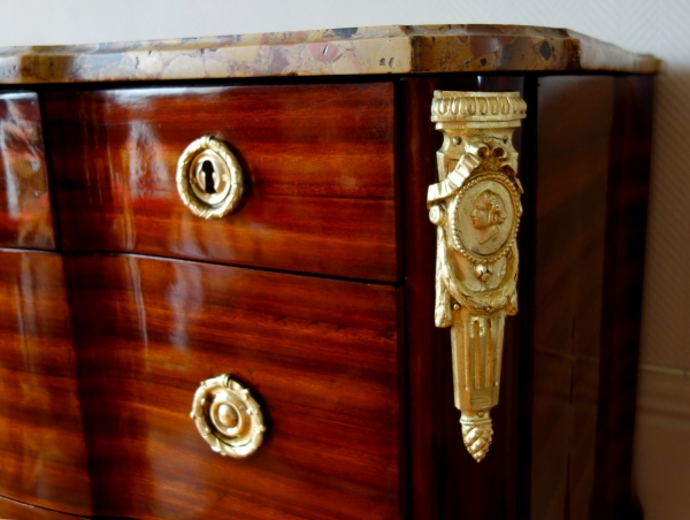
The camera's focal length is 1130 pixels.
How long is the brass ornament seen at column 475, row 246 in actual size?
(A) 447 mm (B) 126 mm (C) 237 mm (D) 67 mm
(C)
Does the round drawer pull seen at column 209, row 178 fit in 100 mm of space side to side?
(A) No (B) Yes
(B)
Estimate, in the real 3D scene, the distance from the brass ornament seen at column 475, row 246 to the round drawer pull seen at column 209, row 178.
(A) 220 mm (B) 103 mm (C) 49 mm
(A)
